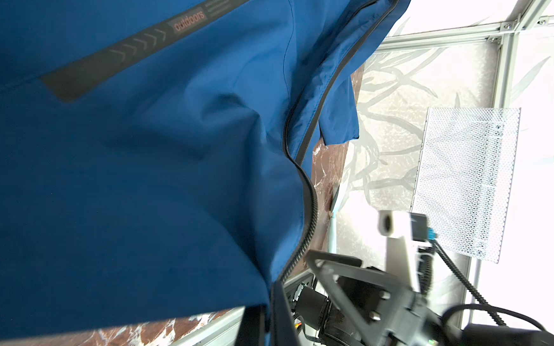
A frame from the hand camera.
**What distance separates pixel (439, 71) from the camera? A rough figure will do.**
around 28 in

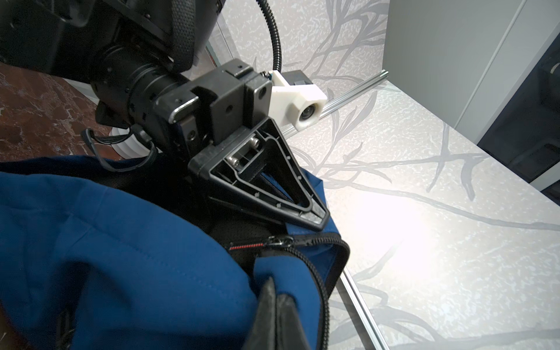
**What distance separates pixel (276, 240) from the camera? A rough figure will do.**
around 4 in

